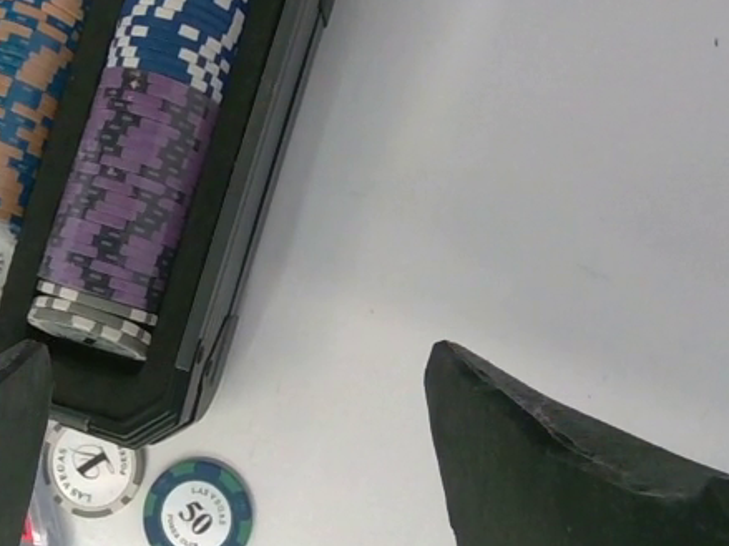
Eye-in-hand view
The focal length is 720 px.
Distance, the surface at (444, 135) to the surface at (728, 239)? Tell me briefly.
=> approx 4.0 inches
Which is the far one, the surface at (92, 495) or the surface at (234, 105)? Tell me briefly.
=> The surface at (92, 495) is the farther one.
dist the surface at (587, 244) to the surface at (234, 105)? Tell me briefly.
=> My estimate is 5.2 inches.
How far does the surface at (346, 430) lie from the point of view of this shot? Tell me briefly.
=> Roughly 10.1 inches from the viewpoint.
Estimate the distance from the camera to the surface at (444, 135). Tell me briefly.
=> Looks like 10.6 inches.
